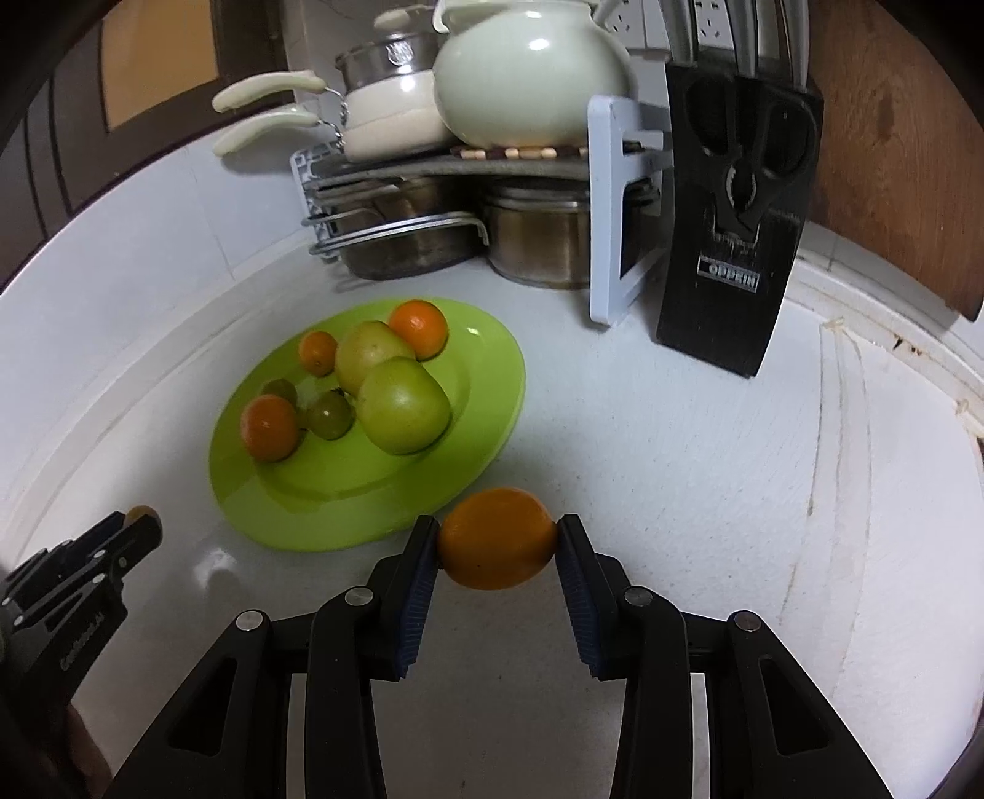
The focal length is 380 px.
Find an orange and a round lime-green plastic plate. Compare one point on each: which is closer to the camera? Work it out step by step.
Orange: at (497, 536), depth ≈ 10.4 cm
Round lime-green plastic plate: at (336, 495), depth ≈ 18.7 cm
Comparison: 10.4 < 18.7
Closer to the camera: orange
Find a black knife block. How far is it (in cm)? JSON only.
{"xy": [736, 247], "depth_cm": 18.0}
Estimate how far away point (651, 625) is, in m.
0.06
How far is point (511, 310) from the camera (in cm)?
30.8
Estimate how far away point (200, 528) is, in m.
0.18
